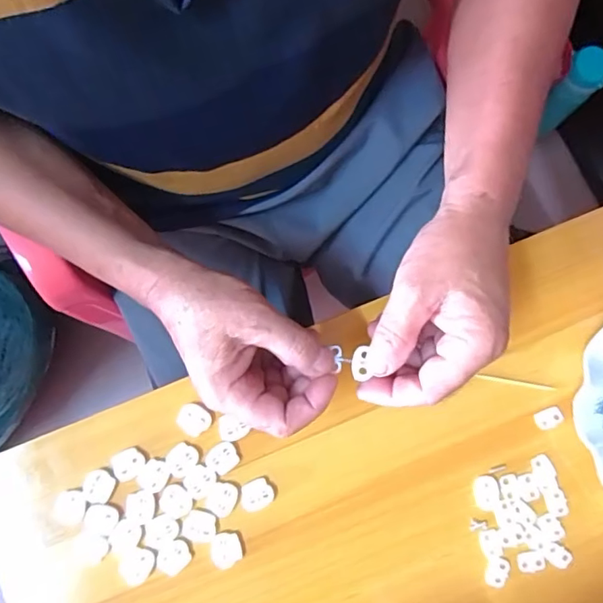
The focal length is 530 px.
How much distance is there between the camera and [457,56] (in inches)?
14.29

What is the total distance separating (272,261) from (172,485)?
22.4 centimetres

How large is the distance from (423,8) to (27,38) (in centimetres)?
36.5

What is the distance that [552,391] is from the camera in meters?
0.397

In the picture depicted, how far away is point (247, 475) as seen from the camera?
1.244ft

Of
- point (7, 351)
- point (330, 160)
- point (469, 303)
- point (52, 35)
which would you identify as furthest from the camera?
point (7, 351)

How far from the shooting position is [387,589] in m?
0.376

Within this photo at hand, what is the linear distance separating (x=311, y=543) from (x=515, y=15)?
0.375 meters

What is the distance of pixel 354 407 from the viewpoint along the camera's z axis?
39.3 cm

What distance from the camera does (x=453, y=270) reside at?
0.291 meters

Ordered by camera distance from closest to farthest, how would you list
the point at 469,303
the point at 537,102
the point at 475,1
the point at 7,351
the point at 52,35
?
the point at 52,35 → the point at 469,303 → the point at 537,102 → the point at 475,1 → the point at 7,351

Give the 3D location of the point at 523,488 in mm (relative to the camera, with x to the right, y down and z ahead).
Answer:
(162, 137, 384)

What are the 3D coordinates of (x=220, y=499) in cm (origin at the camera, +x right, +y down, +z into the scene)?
(-5.7, 14.1, 37.3)

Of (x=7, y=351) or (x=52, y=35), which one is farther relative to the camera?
(x=7, y=351)

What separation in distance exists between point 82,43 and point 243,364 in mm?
192

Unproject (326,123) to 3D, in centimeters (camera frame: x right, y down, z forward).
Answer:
(1.9, -13.6, 40.2)

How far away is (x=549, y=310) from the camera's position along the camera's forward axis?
406 millimetres

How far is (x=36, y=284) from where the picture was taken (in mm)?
414

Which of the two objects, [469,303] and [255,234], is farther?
[255,234]

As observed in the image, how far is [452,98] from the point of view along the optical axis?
1.176 ft

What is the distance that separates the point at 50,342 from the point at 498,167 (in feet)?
2.310

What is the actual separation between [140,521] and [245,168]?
26.9 centimetres

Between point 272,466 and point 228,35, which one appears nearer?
point 228,35
